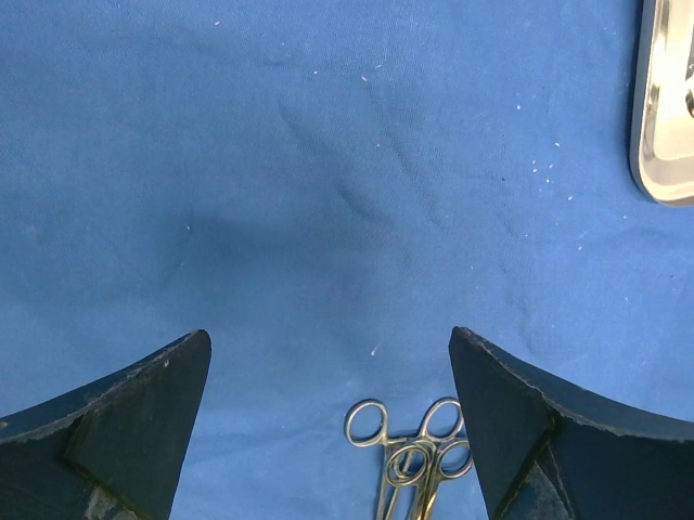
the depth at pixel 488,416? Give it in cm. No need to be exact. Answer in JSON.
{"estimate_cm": 11}

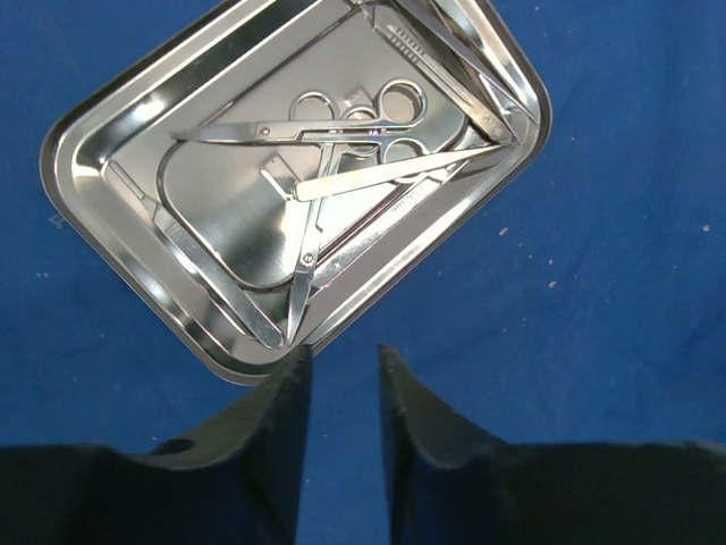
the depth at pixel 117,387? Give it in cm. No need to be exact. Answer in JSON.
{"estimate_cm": 22}

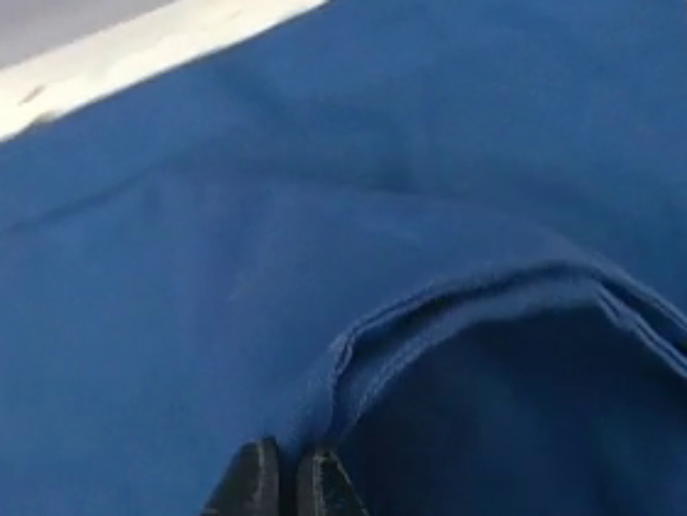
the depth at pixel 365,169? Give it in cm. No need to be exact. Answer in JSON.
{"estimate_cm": 31}

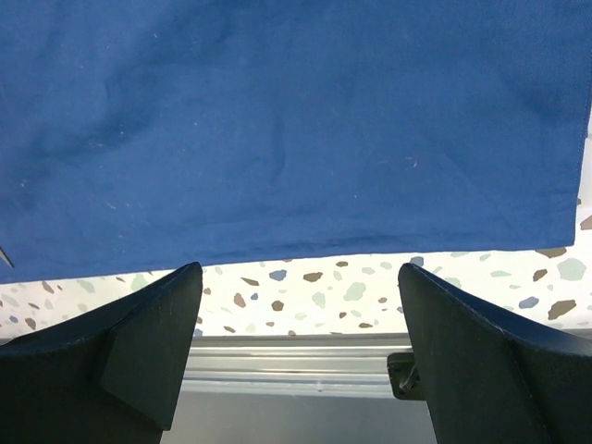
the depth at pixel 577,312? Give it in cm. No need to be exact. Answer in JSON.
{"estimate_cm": 29}

